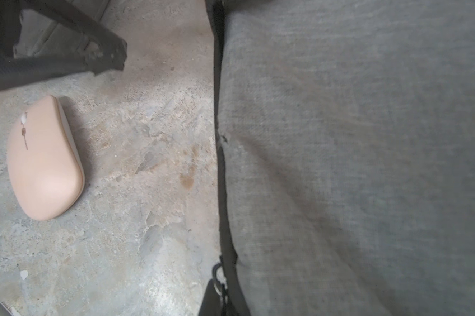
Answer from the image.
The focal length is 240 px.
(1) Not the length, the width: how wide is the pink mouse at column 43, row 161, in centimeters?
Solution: 6.0 centimeters.
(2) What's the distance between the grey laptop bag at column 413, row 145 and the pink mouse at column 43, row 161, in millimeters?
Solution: 241 millimeters.
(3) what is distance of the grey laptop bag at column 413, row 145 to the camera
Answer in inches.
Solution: 4.3 inches.
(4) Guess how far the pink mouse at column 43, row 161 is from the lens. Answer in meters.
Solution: 0.187 meters.
